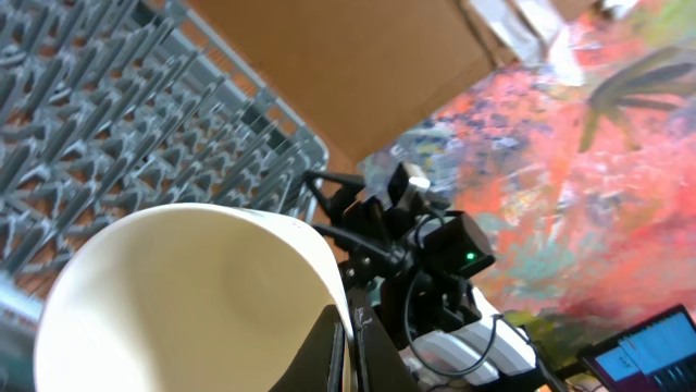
- How far back from the lens is the point at (529, 266), in millimetres? No need to be exact. Don't use digits.
- one thousand one hundred six millimetres
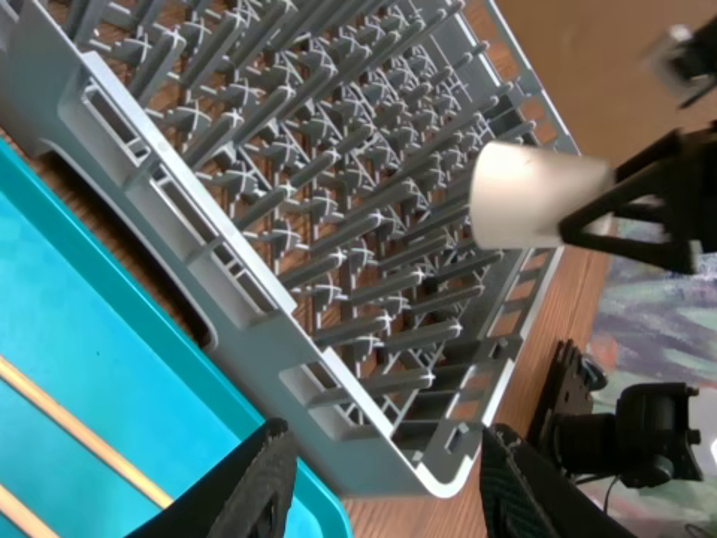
- How far back from the lens is the point at (469, 339), in millimetres? No need to be exact. Don't use digits.
- four hundred thirty-nine millimetres
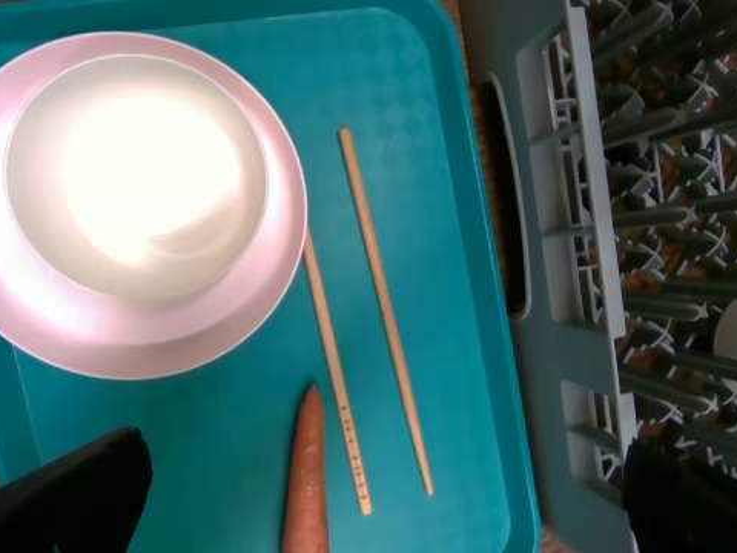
- How far back from the lens is the point at (66, 163), in millimetres? No need to be exact. Don't use digits.
- two hundred eighty-one millimetres
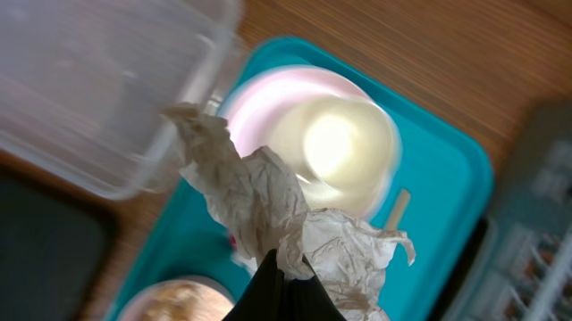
- How far back from the lens is the point at (506, 148), in millimetres? No need to be exact. Don't use digits.
- three hundred thirty-nine millimetres
